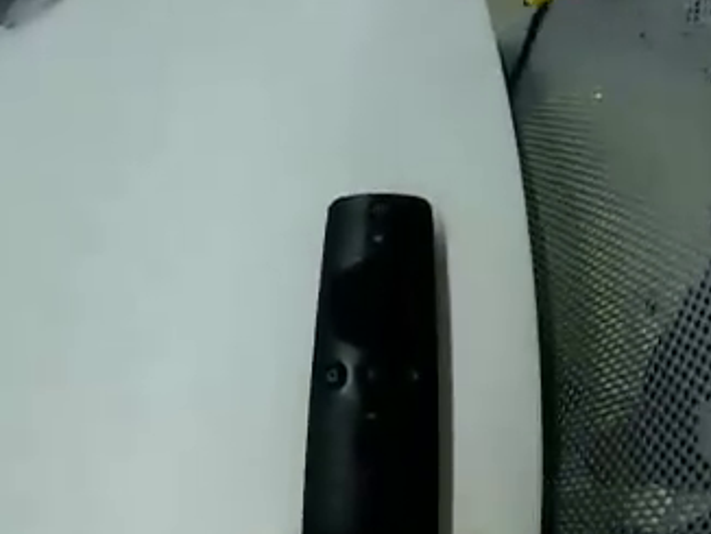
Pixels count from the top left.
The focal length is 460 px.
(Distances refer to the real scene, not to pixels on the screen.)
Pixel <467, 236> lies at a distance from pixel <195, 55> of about 20.4 centimetres.
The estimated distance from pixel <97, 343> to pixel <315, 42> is 19.8 centimetres.
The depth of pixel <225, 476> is 13.2 centimetres.
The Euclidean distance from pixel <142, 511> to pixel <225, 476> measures 3.4 centimetres.
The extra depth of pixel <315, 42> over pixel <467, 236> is 7.6 centimetres.
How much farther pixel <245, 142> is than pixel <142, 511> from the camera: 7.9 centimetres.
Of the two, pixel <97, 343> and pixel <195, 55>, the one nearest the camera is pixel <97, 343>.
